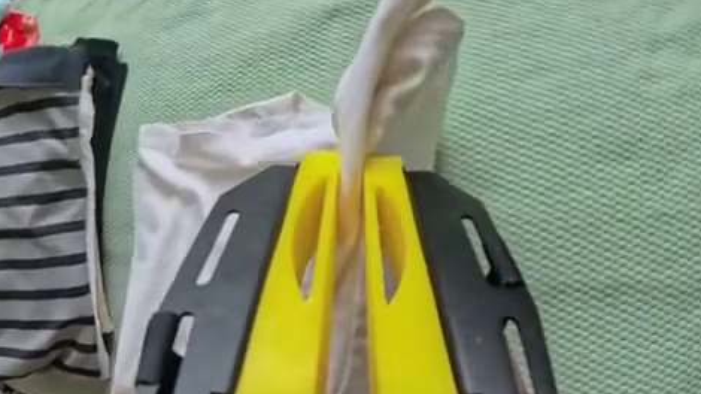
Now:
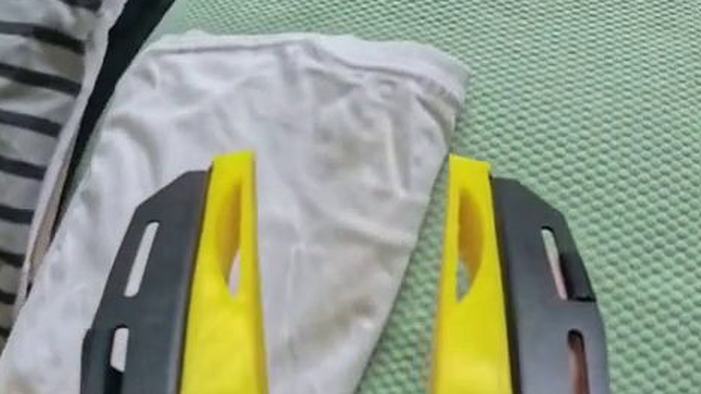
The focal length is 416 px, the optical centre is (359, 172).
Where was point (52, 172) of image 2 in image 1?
[90, 252]
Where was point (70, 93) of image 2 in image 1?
[83, 196]
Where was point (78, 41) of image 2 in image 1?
[74, 160]
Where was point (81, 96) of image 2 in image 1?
[89, 194]
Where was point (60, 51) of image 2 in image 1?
[65, 172]
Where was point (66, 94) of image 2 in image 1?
[81, 198]
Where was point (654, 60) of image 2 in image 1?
[462, 53]
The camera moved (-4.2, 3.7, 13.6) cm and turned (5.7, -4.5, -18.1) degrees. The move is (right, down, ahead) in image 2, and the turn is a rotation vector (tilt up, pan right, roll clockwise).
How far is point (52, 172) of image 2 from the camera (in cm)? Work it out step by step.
Same point in image 1: (90, 252)
Lens distortion: too large to triangulate
Estimated depth ~ 26.4 cm
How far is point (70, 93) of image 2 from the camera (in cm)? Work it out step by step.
Same point in image 1: (83, 196)
Lens distortion: too large to triangulate
Estimated depth ~ 26.8 cm
